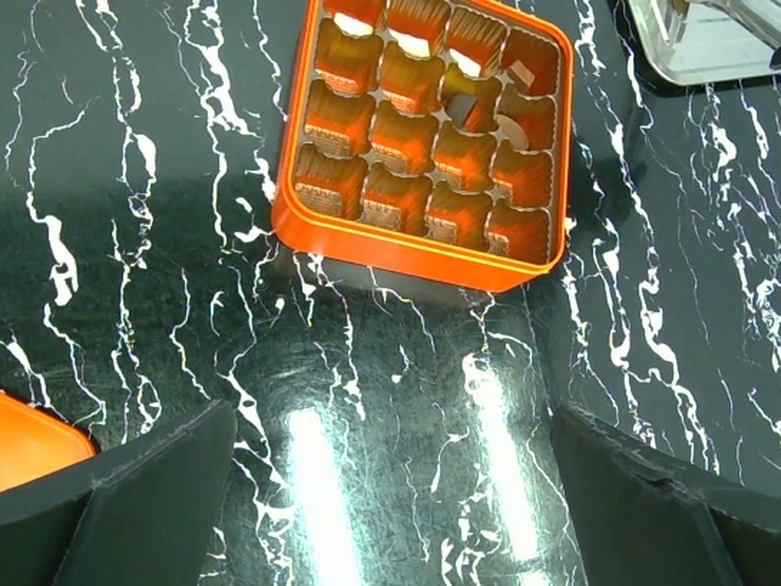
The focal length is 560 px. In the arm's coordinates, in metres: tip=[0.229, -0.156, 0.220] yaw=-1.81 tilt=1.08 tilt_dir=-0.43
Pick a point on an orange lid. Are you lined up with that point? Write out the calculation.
Orange lid: pixel (2, 444)
Where the gripper would land if lowered vertically: (280, 438)
Gap right in the picture: about -0.145 m
Gap up in the picture: about -0.006 m
Picture right, in the arm's axes = (cos(yaw), sin(yaw)) = (cos(-1.81), sin(-1.81)) = (-0.237, -0.972)
Picture up, in the arm's axes = (-sin(yaw), cos(yaw)) = (0.972, -0.237)
Move = gap right * picture right + gap up * picture up = -0.145 * (-0.237, -0.972) + (-0.006) * (0.972, -0.237) = (0.029, 0.142) m
New position = tip + move = (0.229, -0.156) + (0.029, 0.142) = (0.258, -0.014) m
Distance to move = sqrt(0.029^2 + 0.142^2) = 0.145 m
Lined up (within 0.02 m)? 0.145 >= 0.02, so no
